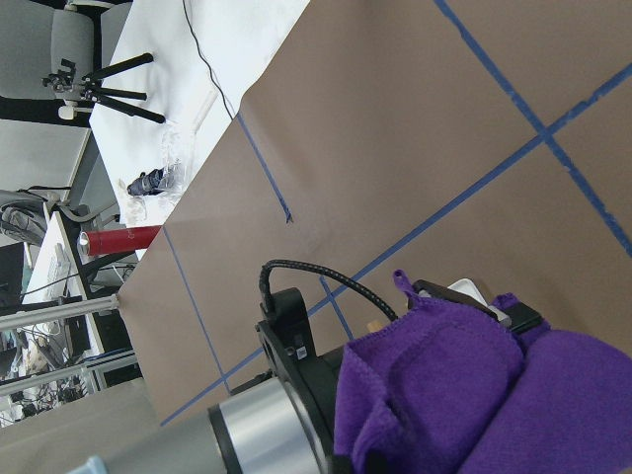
the surface at (481, 71) camera depth	55 centimeters
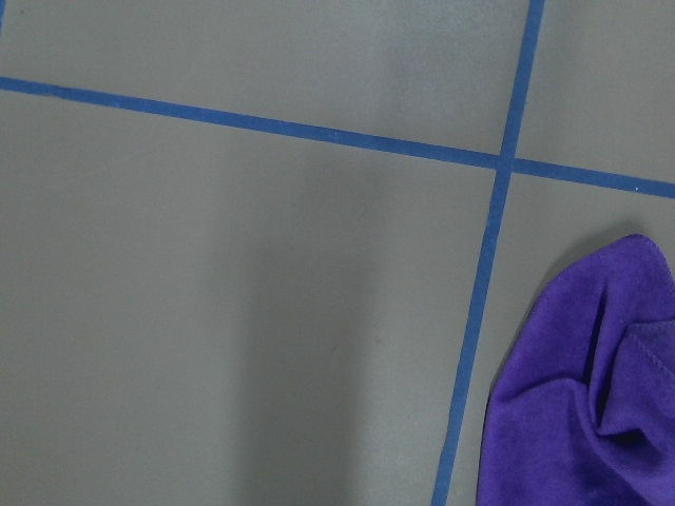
the surface at (244, 250) camera depth	36 centimeters
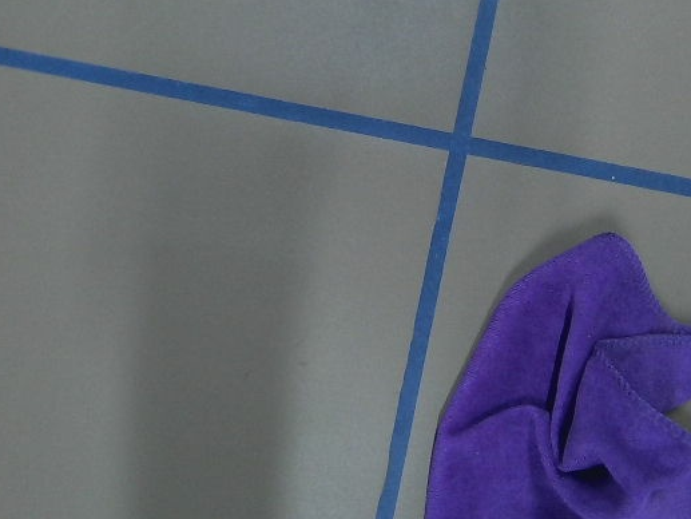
the surface at (86, 246) camera depth	35 centimeters
